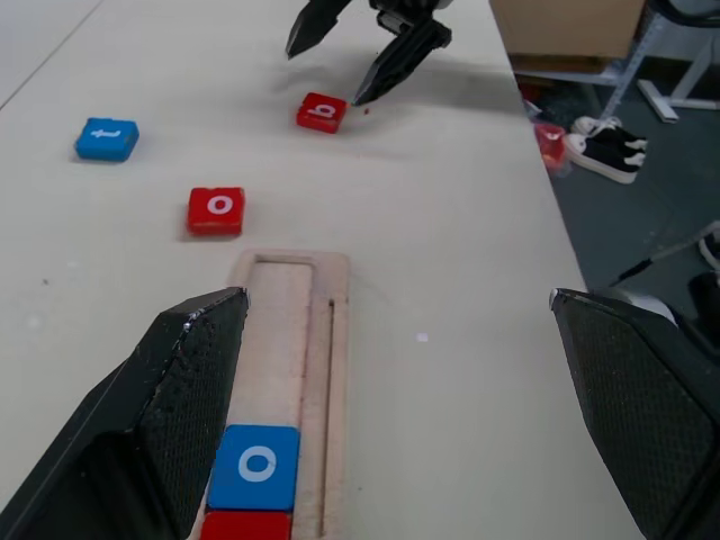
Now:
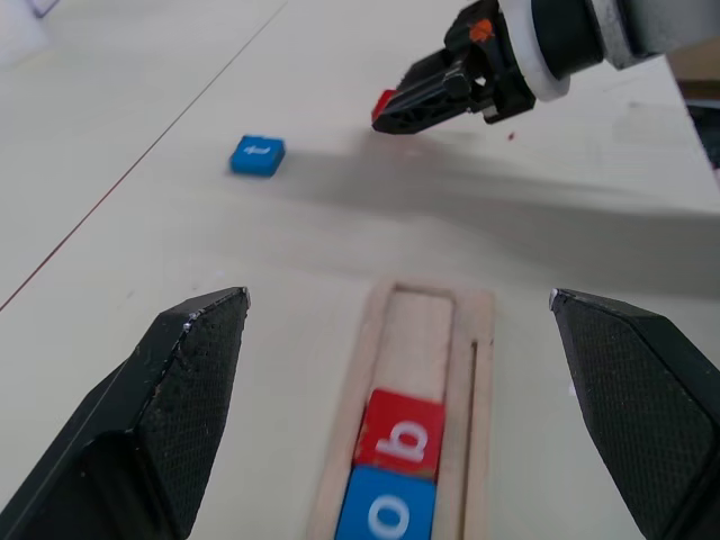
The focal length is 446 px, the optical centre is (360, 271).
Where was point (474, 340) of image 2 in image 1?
[331, 300]
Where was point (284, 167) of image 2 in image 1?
[138, 149]
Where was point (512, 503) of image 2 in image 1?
[369, 435]
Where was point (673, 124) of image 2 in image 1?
[503, 91]
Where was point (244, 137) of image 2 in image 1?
[90, 120]
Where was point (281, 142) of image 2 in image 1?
[133, 123]
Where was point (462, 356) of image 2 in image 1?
[322, 315]
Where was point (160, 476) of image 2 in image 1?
on the gripper
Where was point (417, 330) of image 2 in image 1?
[279, 297]
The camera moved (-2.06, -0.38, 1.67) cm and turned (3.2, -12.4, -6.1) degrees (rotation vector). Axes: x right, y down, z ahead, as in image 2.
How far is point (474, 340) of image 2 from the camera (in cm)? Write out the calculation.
Same point in image 1: (331, 300)
Lens distortion: small
With the camera's turn undone = (331, 300) rotated by (-3.2, 12.4, 6.1) degrees = (424, 327)
Parallax in x = 424 - 474 = -50 px
Pixels from centre = 424 - 360 = 64 px
Depth = (focal length * move right - pixels from centre * move ahead) / parallax = (446 * (-2.06) - 64 * 1.67) / (-50) = (-918.76 - 106.88) / (-50) = -1025.64 / (-50) = 20.5 cm
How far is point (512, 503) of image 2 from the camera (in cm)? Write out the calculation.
Same point in image 1: (369, 435)
Lens distortion: small
With the camera's turn undone = (369, 435) rotated by (-3.2, 12.4, 6.1) degrees = (449, 474)
Parallax in x = 449 - 512 = -63 px
Pixels from centre = 449 - 360 = 89 px
Depth = (focal length * move right - pixels from centre * move ahead) / parallax = (446 * (-2.06) - 89 * 1.67) / (-63) = (-918.76 - 148.63) / (-63) = -1067.39 / (-63) = 16.9 cm
